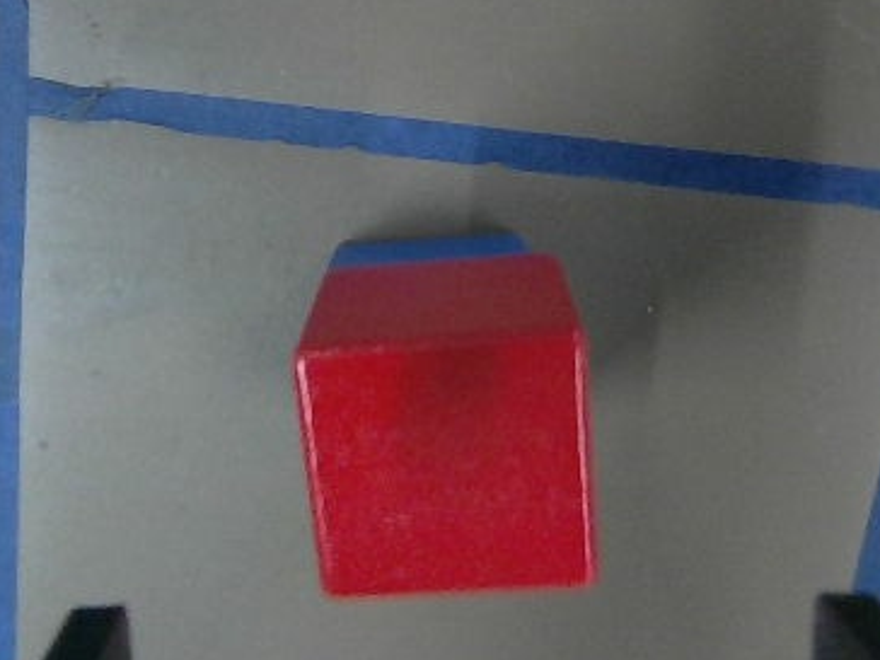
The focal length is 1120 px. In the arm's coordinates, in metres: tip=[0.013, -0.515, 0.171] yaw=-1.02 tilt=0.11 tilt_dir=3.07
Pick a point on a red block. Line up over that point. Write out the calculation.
Red block: at (446, 455)
Where the gripper would land: (463, 512)
Offset right in the picture ≈ -0.003 m
Offset up in the picture ≈ 0.011 m
Picture right, in the arm's axes = (cos(yaw), sin(yaw)) = (cos(-1.02), sin(-1.02)) = (0.523, -0.852)
Picture up, in the arm's axes = (-sin(yaw), cos(yaw)) = (0.852, 0.523)
Move = offset right × picture right + offset up × picture up = -0.003 × (0.523, -0.852) + 0.011 × (0.852, 0.523) = (0.008, 0.008) m
Goal = tip + move = (0.013, -0.515) + (0.008, 0.008) = (0.021, -0.507) m
Length of the move = √(0.008² + 0.008²) = 0.011 m
Lined up before moving (within 0.02 m)? 0.011 < 0.02, so yes
